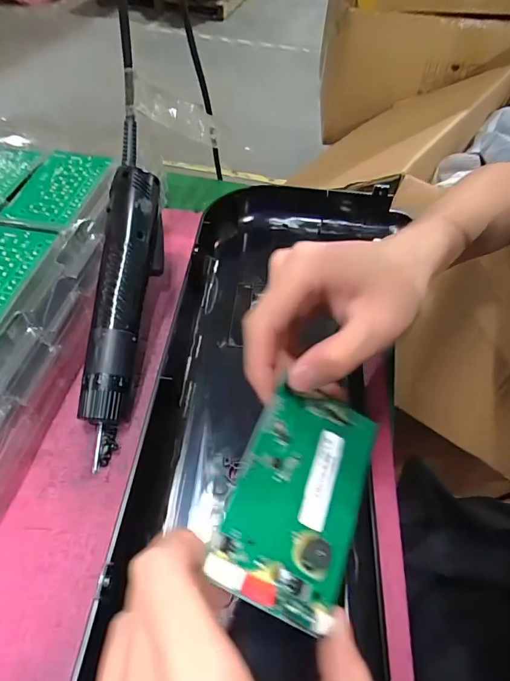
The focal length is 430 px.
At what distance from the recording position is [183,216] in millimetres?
465

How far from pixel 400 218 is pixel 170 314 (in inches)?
10.03

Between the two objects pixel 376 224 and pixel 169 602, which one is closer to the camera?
pixel 169 602

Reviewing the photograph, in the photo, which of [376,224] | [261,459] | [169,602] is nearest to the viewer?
[169,602]

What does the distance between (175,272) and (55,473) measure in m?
0.204

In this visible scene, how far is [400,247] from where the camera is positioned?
0.245 metres

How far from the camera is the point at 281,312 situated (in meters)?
0.216

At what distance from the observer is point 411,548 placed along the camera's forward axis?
410mm

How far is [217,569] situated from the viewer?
0.567 ft

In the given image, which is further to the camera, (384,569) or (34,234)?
(34,234)

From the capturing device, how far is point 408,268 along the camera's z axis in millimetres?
236

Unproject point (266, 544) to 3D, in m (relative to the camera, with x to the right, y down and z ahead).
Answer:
(0.005, 0.090, 0.190)

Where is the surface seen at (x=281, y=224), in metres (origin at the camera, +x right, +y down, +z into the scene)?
(0.028, -0.121, 0.449)

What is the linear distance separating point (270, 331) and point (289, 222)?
0.260 metres

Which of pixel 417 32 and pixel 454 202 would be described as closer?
pixel 454 202

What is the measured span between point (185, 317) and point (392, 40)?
926 millimetres

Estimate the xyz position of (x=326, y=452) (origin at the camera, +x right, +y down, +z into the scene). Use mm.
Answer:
(36, 58, 221)

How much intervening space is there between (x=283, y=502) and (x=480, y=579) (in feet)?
0.889

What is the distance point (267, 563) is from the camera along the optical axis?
0.608 feet

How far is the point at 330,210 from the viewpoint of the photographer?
0.444 metres

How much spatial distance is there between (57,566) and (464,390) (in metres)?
0.463

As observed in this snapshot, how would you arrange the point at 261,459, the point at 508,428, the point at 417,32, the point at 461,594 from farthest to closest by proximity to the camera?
the point at 417,32
the point at 508,428
the point at 461,594
the point at 261,459

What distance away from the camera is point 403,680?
226 millimetres
